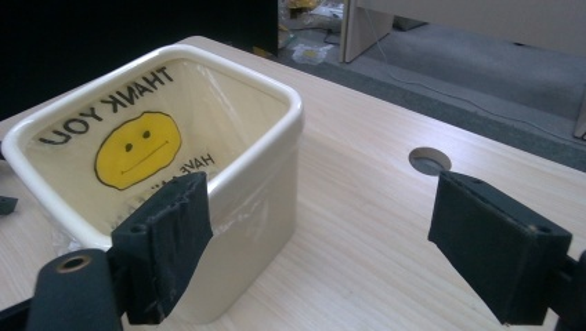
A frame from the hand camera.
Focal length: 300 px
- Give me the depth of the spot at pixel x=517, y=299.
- ~0.067 metres
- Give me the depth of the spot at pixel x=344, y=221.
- ~0.311 metres
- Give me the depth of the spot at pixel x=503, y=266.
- ~0.069 metres
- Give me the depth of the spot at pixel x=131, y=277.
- ~0.064 metres
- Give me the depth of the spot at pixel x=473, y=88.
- ~1.549 metres
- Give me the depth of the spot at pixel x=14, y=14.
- ~0.780 metres
